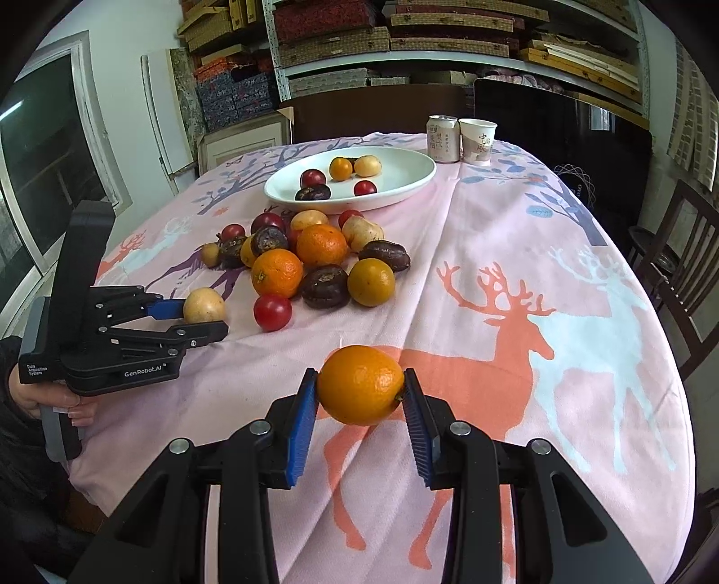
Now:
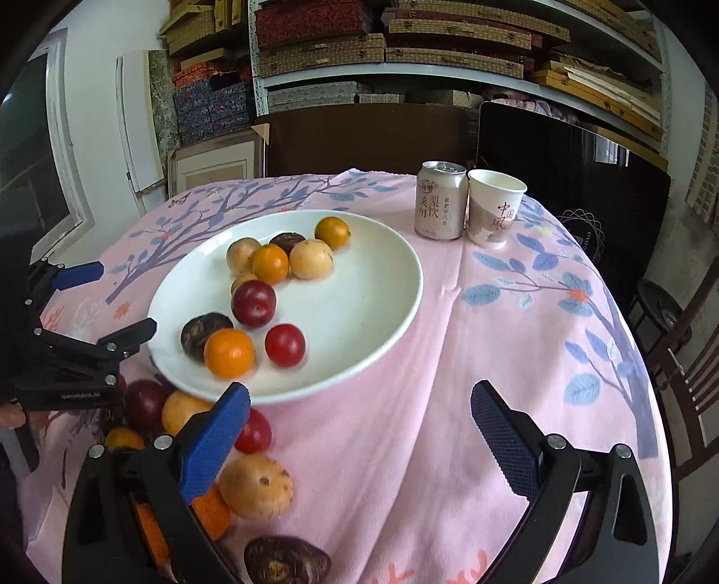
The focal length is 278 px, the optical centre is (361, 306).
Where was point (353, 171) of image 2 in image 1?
[377, 133]
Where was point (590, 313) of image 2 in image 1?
[544, 186]
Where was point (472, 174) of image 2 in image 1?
[462, 120]
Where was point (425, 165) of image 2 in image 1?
[430, 118]
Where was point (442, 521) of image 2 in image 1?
[467, 246]
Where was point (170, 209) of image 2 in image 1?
[228, 167]
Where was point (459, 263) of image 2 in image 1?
[458, 170]
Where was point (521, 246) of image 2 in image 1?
[499, 163]
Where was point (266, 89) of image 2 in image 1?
[287, 77]
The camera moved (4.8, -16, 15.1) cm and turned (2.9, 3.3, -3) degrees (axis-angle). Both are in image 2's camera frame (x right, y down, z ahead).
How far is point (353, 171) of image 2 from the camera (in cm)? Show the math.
Match in image 1: (377, 133)
Lens distortion: too large to triangulate
Depth ~ 54.9 cm
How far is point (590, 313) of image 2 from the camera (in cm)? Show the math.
Match in image 1: (544, 186)
Lens distortion: too large to triangulate
Depth ~ 20.3 cm
